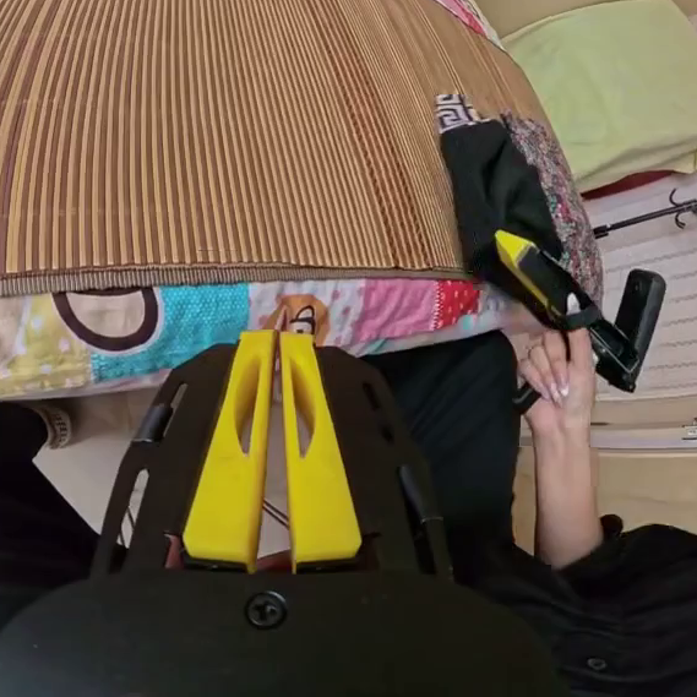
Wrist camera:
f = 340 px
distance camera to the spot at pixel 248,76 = 295 mm.
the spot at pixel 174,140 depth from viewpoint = 240 mm.
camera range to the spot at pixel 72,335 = 185 mm.
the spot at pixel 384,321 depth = 388 mm.
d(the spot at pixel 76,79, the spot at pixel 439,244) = 450 mm.
